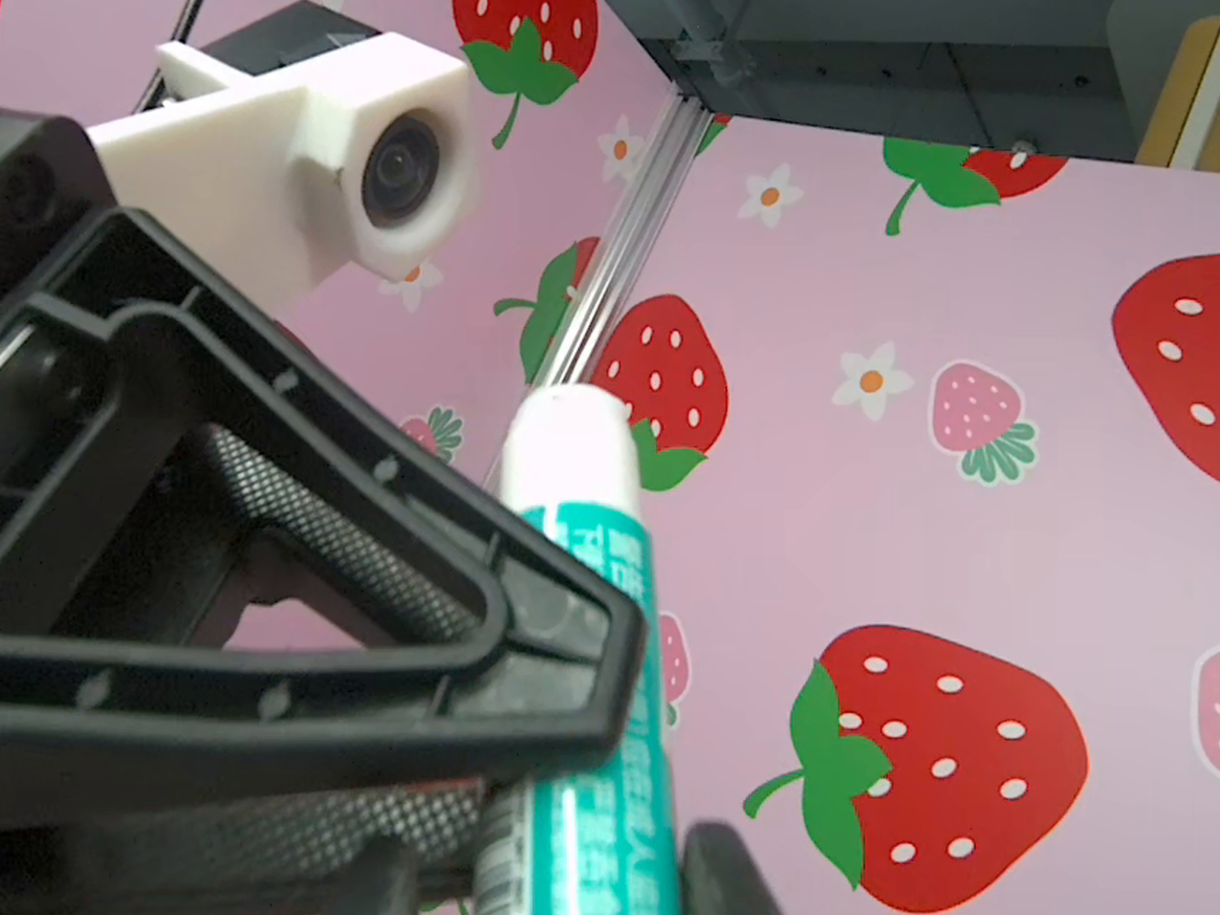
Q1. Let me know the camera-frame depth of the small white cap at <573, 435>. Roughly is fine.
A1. The small white cap at <573, 435> sits about 11 centimeters away.

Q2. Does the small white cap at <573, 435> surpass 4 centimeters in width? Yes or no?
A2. No

